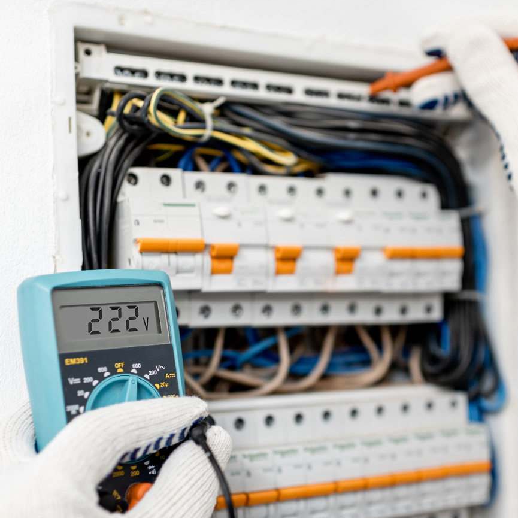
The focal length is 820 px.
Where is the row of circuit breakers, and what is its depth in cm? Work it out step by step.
Position in the image: (291, 243)
Edges: (115, 227), (460, 259)
Size in the image = √((460 − 115)² + (259 − 227)²) = 346 px
True size ≈ 23.7 cm
Distance = focal length × true size ÷ size in the image = 820 × 23.7 ÷ 346 = 56.2 cm
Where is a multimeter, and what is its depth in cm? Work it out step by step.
Position in the image: (99, 355)
Edges: (84, 271), (127, 508)
Size in the image = √((127 − 84)² + (508 − 271)²) = 241 px
True size ≈ 12.9 cm
Distance = focal length × true size ÷ size in the image = 820 × 12.9 ÷ 241 = 43.9 cm
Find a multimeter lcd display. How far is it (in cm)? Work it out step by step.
Position in the image: (110, 317)
Edges: (54, 318), (166, 315)
Size in the image = √((166 − 54)² + (318 − 315)²) = 112 px
True size ≈ 6.1 cm
Distance = focal length × true size ÷ size in the image = 820 × 6.1 ÷ 112 = 44.7 cm
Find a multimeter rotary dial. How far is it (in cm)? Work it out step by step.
Position in the image: (121, 391)
Edges: (88, 397), (154, 385)
Size in the image = √((154 − 88)² + (397 − 385)²) = 67 px
True size ≈ 3.6 cm
Distance = focal length × true size ÷ size in the image = 820 × 3.6 ÷ 67 = 44.1 cm
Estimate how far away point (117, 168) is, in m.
0.52
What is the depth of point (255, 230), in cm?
53.7
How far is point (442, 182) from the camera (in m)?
0.62
